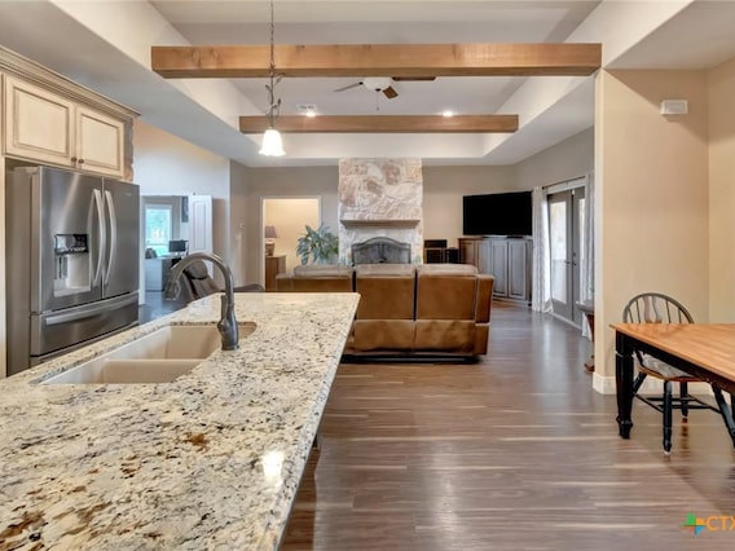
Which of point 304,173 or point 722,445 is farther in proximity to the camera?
point 304,173

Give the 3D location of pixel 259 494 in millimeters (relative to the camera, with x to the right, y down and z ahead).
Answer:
(-157, 320, 668)

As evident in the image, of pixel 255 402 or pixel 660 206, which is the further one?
pixel 660 206

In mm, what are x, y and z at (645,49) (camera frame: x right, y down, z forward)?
(1994, -1621, 3213)

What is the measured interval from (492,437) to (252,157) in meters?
6.62

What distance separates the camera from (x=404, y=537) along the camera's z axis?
1992mm

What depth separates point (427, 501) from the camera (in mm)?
2255

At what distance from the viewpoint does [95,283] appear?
10.0 ft

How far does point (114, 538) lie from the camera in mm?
575

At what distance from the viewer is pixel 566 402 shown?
3.54m

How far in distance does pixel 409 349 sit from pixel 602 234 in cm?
220

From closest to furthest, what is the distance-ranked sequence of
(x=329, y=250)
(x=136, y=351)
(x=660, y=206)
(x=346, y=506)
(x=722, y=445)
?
1. (x=136, y=351)
2. (x=346, y=506)
3. (x=722, y=445)
4. (x=660, y=206)
5. (x=329, y=250)

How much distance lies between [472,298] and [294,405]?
155 inches

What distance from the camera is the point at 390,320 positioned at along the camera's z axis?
4796 mm

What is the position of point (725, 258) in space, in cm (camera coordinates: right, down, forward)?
(281, -14, 350)

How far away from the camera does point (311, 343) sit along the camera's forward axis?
1.60m

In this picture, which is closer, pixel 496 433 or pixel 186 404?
pixel 186 404

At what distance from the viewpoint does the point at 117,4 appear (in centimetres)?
323

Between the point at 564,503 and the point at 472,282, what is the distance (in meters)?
2.73

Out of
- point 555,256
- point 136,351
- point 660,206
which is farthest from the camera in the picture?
point 555,256

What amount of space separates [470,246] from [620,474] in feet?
22.9

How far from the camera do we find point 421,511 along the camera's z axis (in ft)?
7.14

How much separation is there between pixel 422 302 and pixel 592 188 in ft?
9.64
